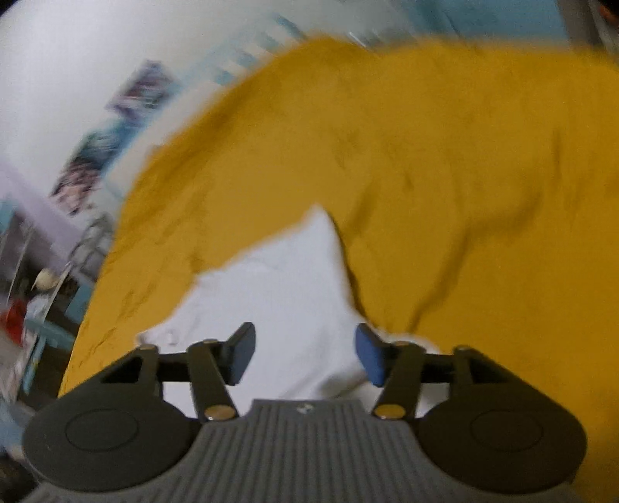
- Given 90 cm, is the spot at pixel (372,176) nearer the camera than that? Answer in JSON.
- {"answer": true}
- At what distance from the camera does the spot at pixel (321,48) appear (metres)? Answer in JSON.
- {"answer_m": 1.255}
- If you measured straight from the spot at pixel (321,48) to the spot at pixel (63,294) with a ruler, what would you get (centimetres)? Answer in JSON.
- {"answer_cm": 242.5}
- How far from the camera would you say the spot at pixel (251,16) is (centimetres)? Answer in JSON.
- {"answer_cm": 133.2}
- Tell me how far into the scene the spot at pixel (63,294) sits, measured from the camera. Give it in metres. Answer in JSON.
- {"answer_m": 1.630}
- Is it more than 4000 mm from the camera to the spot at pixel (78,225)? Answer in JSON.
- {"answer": false}
